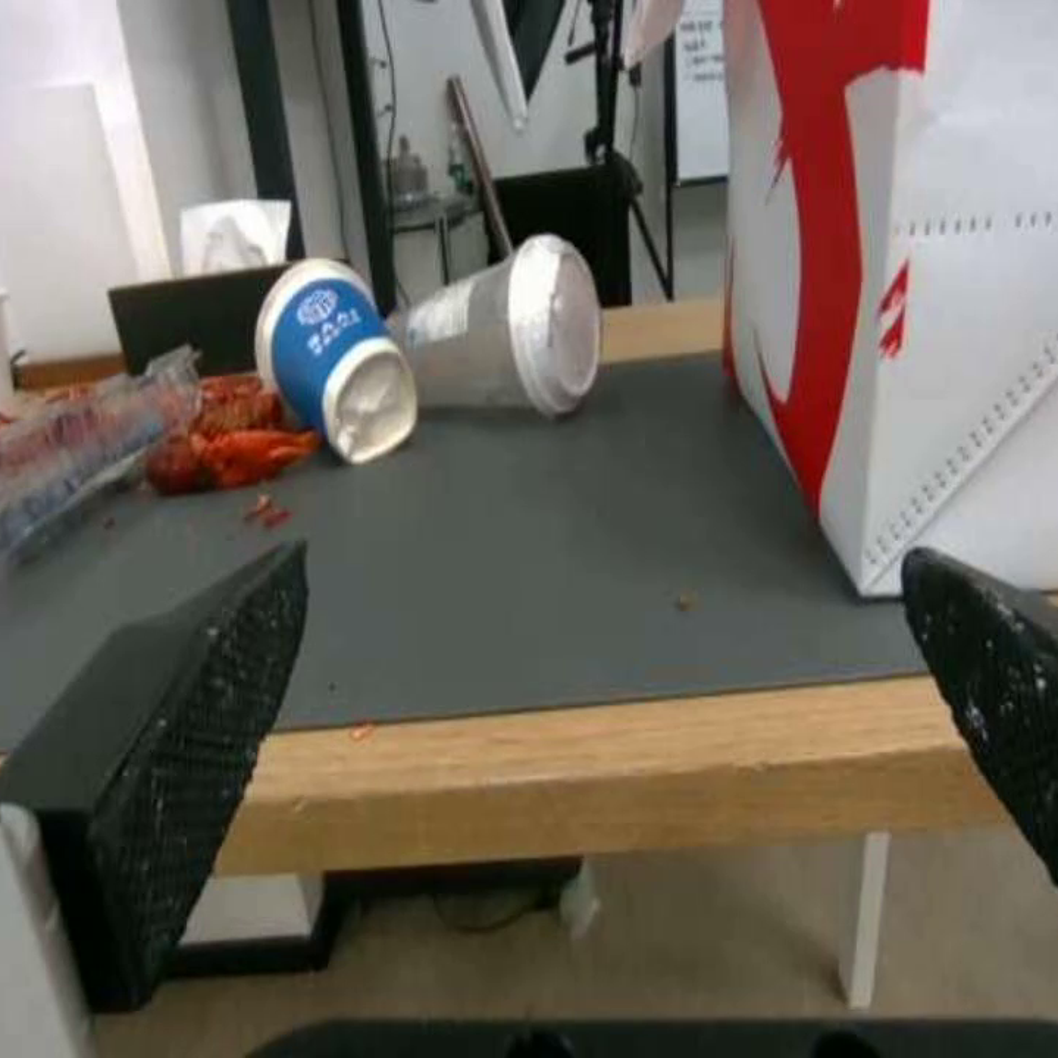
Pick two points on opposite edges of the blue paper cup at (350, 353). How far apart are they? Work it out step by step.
Actual span ~ 8.7 cm
Edges: (280, 393), (389, 332)
Apparent span = sqrt((389 - 280)**2 + (393 - 332)**2) = 125 px
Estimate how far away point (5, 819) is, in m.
0.068
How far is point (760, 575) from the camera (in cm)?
26.5
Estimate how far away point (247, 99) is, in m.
0.908
